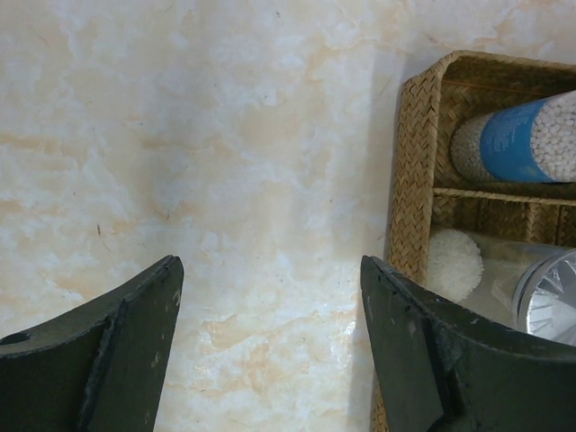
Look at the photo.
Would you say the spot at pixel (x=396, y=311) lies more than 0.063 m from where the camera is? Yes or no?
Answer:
Yes.
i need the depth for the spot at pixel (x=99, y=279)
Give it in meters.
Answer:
0.310
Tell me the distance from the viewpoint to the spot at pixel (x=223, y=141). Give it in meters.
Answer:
0.320
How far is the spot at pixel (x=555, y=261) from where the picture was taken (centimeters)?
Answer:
21.8
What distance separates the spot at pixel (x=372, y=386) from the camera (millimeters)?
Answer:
359
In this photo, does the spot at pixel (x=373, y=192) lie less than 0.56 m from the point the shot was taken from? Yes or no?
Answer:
Yes.
